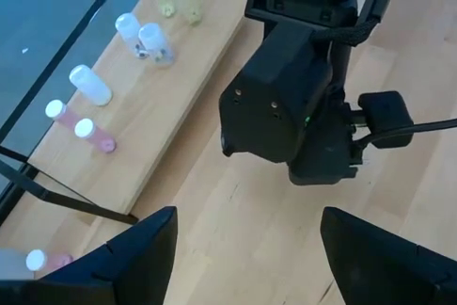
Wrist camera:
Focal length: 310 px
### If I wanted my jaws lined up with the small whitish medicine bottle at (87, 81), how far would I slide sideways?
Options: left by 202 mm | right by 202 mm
left by 202 mm

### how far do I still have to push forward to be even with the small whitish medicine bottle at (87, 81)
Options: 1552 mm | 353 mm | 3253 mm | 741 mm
353 mm

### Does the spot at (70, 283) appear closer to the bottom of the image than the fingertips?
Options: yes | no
yes

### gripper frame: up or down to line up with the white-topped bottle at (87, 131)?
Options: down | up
down

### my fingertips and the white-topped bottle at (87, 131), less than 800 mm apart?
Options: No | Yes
Yes

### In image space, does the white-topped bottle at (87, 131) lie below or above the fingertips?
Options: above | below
above

